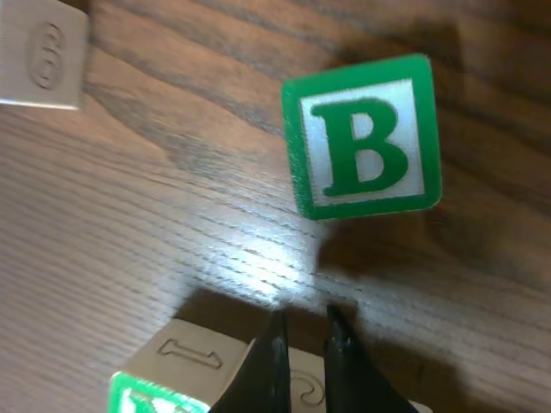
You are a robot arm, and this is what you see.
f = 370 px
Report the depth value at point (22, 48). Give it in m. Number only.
0.099
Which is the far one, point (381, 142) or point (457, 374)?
point (457, 374)
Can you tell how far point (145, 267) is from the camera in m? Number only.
0.129
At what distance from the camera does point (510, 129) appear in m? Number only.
0.093
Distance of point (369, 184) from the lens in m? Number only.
0.076
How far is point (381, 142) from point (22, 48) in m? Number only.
0.095
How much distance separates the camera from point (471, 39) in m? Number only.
0.092
